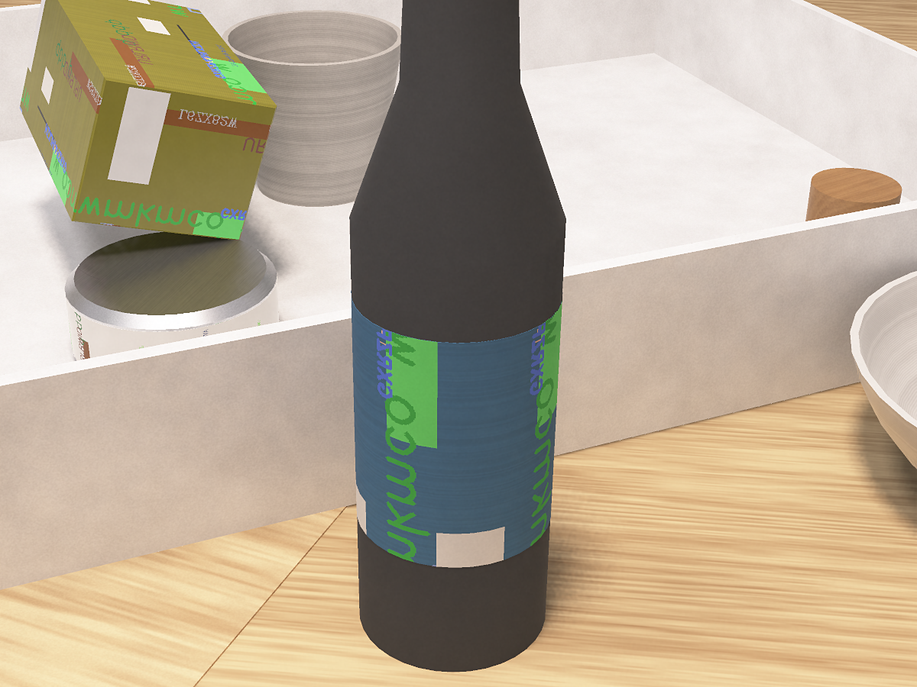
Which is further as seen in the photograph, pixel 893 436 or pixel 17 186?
pixel 17 186

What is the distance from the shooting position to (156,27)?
2.122 ft

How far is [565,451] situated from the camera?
55.4 centimetres

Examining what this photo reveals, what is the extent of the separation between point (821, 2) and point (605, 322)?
63.8 cm

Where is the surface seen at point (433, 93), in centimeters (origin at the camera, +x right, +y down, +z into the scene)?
(-0.6, -6.4, 37.6)

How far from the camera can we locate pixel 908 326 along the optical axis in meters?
0.573

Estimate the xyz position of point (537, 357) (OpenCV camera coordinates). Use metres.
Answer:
(0.022, 0.004, 0.407)

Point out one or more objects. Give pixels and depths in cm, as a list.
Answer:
- box [145, 117]: 58.1 cm
- can [166, 292]: 58.2 cm

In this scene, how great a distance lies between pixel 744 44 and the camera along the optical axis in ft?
2.848

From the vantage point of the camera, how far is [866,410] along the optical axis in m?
0.586

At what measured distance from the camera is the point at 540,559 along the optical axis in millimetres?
449

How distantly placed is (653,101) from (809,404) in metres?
0.341

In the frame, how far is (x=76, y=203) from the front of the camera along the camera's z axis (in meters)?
0.588

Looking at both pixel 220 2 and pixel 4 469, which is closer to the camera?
pixel 4 469

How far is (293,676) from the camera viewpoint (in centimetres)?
44.7

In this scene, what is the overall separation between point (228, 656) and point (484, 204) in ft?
0.559

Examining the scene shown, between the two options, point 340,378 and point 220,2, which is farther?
point 220,2

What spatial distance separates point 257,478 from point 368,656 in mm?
80
